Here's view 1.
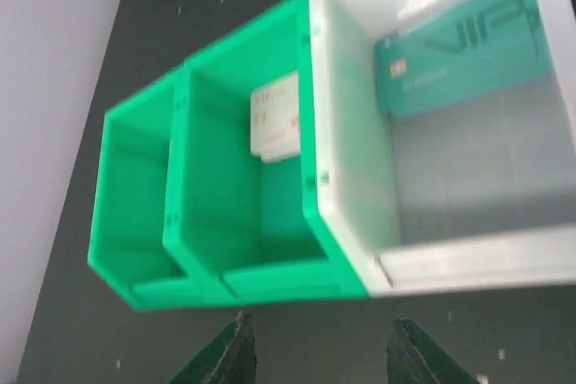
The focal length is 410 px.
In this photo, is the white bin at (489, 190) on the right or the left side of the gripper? Right.
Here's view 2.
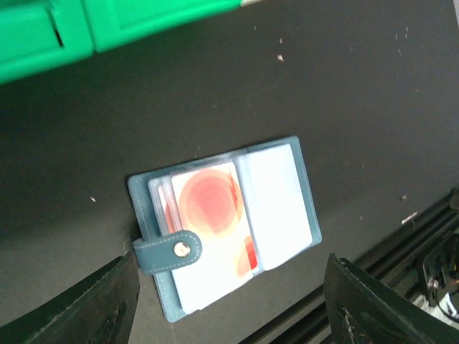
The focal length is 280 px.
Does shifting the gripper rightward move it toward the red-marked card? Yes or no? No.
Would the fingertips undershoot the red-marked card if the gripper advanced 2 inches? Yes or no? Yes.
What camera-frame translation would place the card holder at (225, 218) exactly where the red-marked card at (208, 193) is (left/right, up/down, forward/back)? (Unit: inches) 0.5 inches to the left, 0.7 inches up, 0.3 inches back.
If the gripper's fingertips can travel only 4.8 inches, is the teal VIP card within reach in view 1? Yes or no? No.
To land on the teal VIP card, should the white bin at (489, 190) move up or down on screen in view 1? Up.
